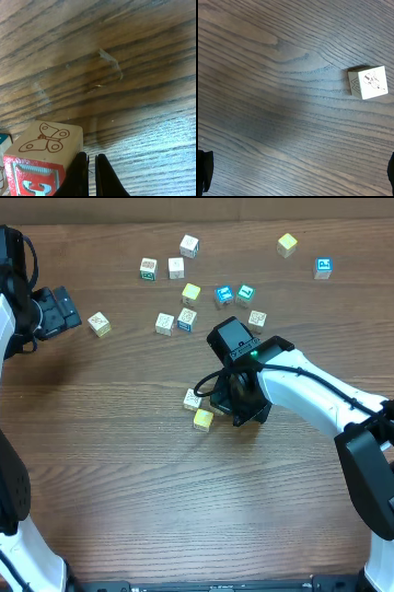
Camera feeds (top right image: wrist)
[request] I'm teleoperating. How do I nudge the gripper in its own frame to get to the loose cream cube at (368, 82)? Answer in meters. A rough figure will do. Answer in JSON. Positive means right and down and forward.
[reply] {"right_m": 0.08, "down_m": 0.00, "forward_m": 0.11}
